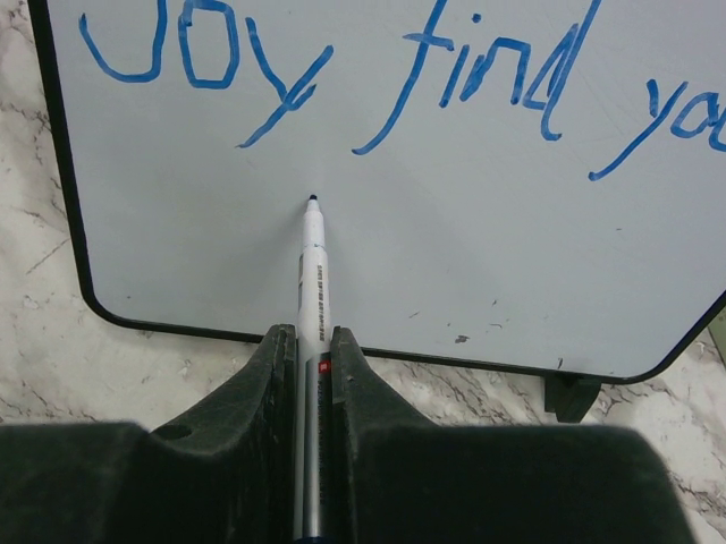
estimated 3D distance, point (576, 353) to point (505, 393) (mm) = 52
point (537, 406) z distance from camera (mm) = 293
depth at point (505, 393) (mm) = 290
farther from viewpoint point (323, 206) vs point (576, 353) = point (576, 353)
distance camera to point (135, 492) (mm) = 37
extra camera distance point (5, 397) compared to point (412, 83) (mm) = 55
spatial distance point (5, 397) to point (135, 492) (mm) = 249
